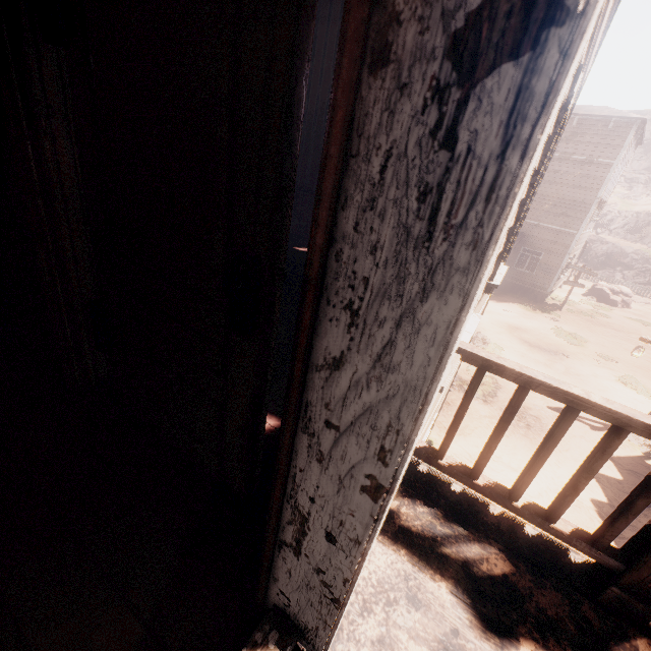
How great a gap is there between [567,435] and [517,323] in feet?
30.7

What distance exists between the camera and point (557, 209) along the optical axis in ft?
67.9

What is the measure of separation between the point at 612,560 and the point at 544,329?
67.4 ft

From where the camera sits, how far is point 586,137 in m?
19.1

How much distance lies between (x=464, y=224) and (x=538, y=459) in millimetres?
1597

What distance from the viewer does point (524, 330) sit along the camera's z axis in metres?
18.0

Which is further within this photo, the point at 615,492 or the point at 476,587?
the point at 615,492

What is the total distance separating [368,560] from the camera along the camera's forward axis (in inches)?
60.6

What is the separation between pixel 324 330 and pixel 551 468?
11274 millimetres

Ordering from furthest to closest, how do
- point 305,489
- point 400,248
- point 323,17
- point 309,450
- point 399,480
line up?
1. point 323,17
2. point 305,489
3. point 309,450
4. point 399,480
5. point 400,248

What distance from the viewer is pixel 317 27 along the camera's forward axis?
5.36 meters

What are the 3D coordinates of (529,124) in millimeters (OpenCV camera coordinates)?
(250, -247, 400)

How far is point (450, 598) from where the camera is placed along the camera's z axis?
4.79 ft

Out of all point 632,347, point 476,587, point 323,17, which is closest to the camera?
point 476,587

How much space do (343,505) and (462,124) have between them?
2.67 feet

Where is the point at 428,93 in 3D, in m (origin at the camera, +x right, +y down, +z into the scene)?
(0.14, -0.32, 0.45)

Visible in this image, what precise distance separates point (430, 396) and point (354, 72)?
0.53 metres

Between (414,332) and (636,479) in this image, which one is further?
(636,479)

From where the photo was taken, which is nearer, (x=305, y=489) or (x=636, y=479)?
(x=305, y=489)

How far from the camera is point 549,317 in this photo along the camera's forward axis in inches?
804

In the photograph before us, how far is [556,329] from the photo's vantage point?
1886cm

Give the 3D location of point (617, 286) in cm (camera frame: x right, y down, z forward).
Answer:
(2363, -316, 2630)

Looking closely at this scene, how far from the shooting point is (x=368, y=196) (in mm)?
534
